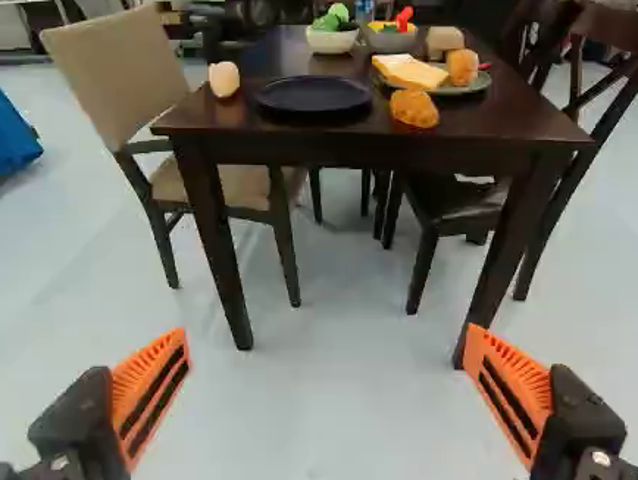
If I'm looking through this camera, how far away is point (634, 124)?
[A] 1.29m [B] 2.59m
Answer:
[B] 2.59m
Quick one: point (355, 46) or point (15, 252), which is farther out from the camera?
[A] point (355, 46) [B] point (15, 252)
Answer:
[B] point (15, 252)
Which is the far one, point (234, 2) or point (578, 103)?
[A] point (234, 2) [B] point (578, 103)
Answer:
[A] point (234, 2)
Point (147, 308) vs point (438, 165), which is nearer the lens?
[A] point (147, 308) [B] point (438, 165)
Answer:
[B] point (438, 165)
